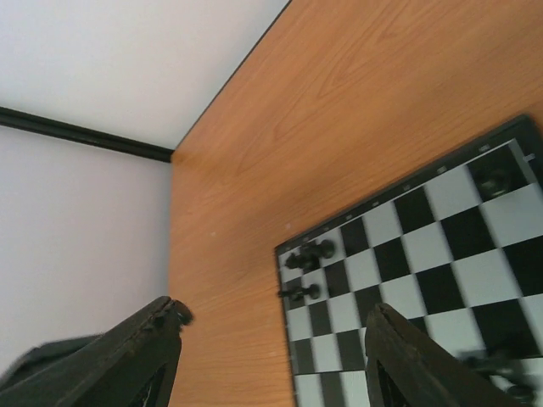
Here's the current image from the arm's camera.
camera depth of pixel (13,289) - 0.61 m
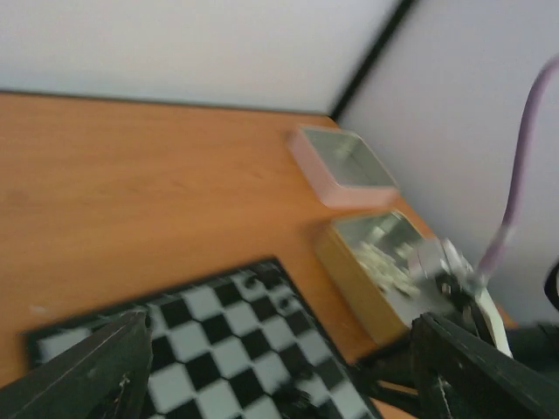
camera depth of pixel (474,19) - 0.67 m
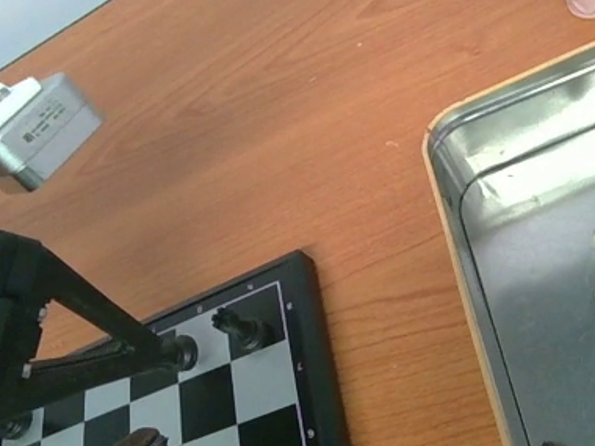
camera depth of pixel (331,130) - 0.36 m
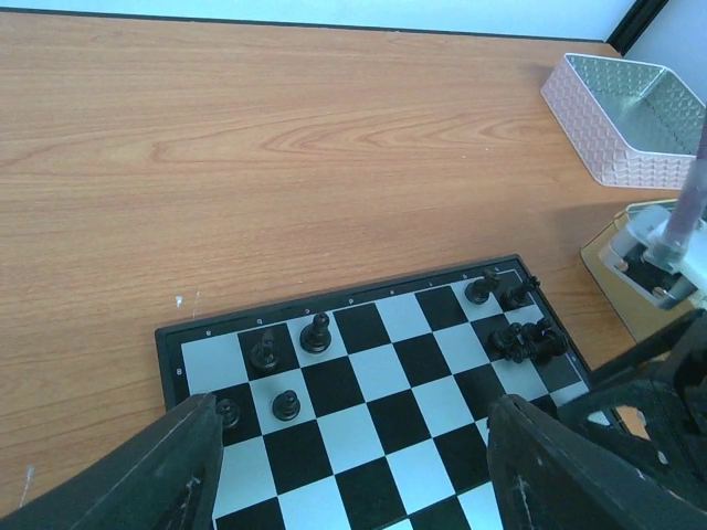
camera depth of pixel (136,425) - 0.24 m
